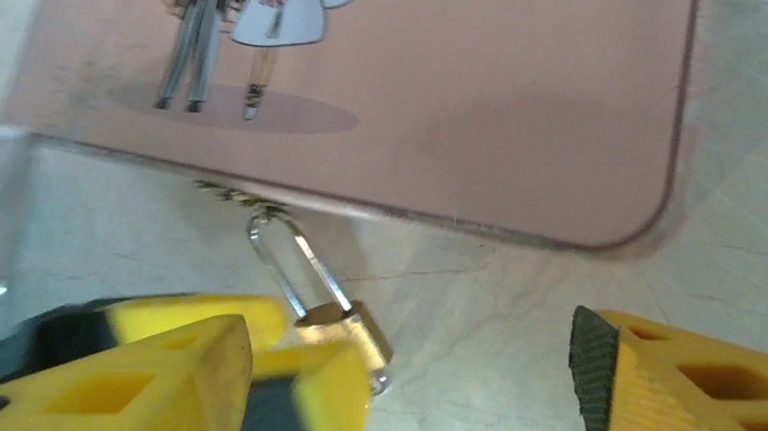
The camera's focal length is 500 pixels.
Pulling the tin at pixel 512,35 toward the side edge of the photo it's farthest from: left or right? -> Left
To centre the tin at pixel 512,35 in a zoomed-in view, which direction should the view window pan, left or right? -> Right
